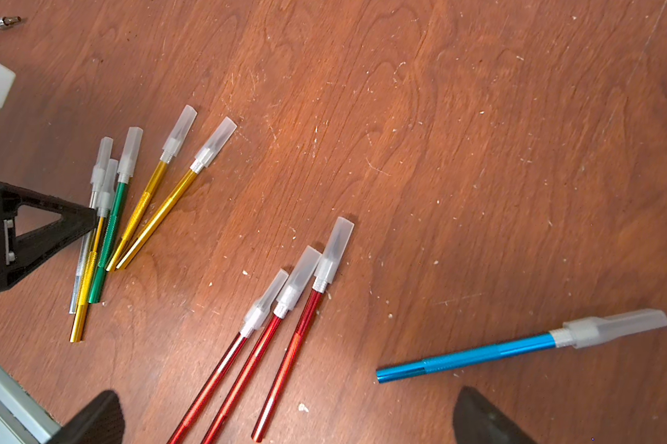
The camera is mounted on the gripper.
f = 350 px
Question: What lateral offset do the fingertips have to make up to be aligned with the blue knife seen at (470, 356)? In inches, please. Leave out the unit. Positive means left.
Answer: -3.9

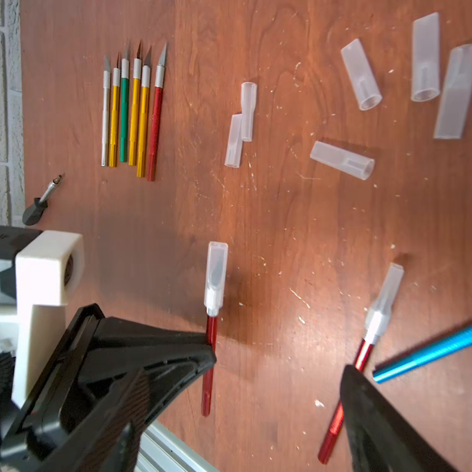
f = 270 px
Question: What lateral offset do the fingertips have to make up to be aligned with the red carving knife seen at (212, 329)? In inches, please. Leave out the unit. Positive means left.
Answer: 0.9

